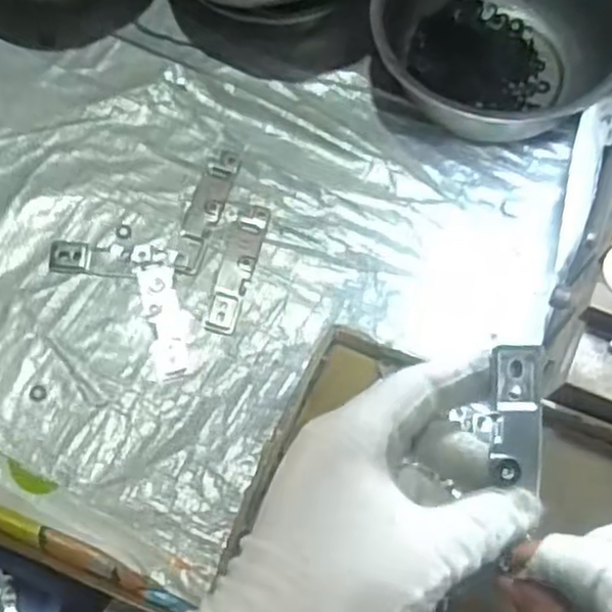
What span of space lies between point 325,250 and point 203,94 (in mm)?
141

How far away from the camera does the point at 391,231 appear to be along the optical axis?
48.8cm

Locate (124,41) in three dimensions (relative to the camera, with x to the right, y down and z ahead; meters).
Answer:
(-0.127, -0.183, 0.542)

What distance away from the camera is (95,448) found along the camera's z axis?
0.435 meters

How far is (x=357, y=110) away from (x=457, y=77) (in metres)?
0.077

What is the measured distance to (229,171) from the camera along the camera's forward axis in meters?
0.502

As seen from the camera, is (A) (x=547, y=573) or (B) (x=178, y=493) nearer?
(A) (x=547, y=573)

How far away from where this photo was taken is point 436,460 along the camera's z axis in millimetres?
286

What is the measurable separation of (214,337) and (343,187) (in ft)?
0.429

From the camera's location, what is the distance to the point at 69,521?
0.398 metres

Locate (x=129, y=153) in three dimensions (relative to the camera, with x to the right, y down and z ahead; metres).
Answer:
(-0.119, -0.102, 0.514)

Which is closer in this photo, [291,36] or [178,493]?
[178,493]

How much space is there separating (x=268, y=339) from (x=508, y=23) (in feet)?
0.945

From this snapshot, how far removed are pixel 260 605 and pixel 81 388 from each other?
0.835 ft

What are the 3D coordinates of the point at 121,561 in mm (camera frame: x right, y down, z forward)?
(-98, 135, 384)

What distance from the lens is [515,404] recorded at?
0.922ft

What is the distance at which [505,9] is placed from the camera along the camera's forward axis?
0.549 m

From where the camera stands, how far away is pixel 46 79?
534 millimetres

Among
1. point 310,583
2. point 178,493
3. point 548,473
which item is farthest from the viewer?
point 178,493

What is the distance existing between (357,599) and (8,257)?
347 millimetres

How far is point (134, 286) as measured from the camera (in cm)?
47.5

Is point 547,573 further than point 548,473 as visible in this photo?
No

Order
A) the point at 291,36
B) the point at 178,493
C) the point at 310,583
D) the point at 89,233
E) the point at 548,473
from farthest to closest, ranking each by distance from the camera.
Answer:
the point at 291,36
the point at 89,233
the point at 178,493
the point at 548,473
the point at 310,583
